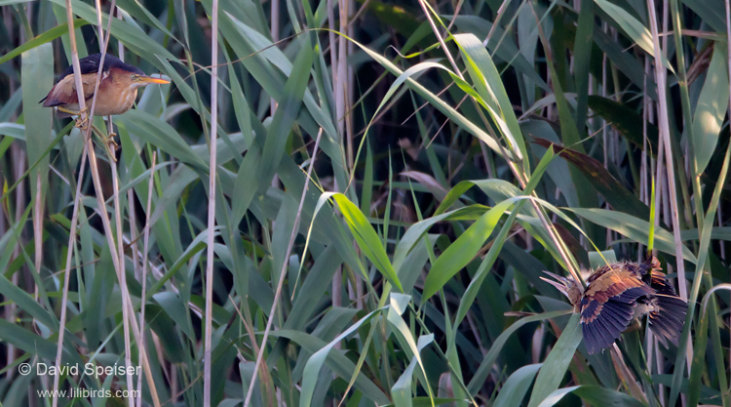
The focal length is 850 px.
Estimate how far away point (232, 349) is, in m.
1.940
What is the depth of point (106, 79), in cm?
150.4
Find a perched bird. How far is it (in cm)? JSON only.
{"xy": [625, 302], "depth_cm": 137.7}
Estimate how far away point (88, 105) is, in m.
1.531
